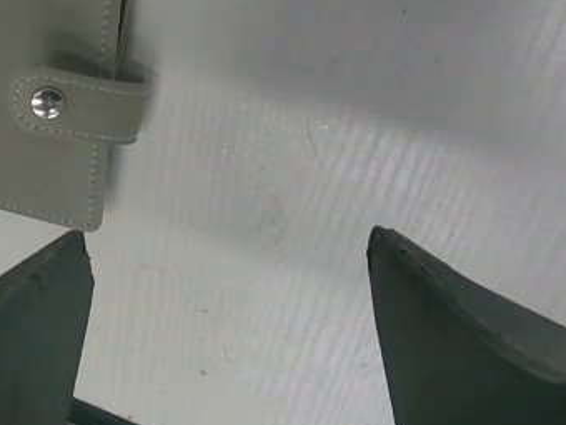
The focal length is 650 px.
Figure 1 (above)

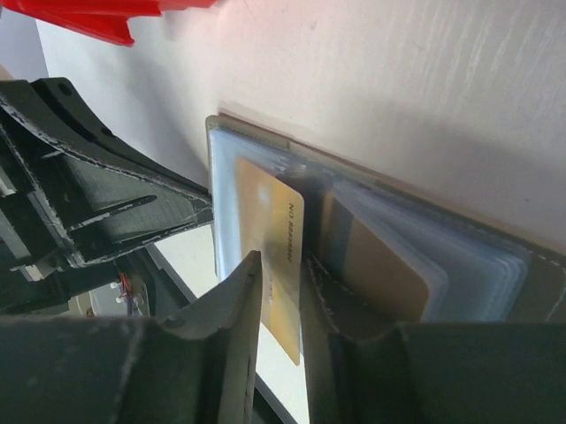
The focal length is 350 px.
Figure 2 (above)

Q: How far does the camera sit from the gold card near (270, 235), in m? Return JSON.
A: {"value_m": 0.142}
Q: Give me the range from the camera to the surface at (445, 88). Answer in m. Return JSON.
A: {"value_m": 0.091}
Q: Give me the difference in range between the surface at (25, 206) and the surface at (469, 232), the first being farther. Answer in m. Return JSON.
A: {"value_m": 0.078}
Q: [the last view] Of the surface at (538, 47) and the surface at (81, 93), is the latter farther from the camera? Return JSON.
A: {"value": true}
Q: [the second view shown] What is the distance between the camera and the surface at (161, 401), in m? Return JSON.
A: {"value_m": 0.040}
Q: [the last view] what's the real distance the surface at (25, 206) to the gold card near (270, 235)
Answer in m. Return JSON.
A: {"value_m": 0.131}
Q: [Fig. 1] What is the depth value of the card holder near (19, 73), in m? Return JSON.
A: {"value_m": 0.183}
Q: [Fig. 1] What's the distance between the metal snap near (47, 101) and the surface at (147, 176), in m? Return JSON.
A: {"value_m": 0.049}
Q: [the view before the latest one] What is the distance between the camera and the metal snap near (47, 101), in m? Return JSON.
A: {"value_m": 0.186}
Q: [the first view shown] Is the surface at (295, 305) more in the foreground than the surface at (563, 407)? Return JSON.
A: {"value": false}
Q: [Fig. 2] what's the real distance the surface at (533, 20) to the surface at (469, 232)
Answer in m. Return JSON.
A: {"value_m": 0.052}
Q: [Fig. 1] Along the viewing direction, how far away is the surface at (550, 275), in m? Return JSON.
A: {"value_m": 0.206}
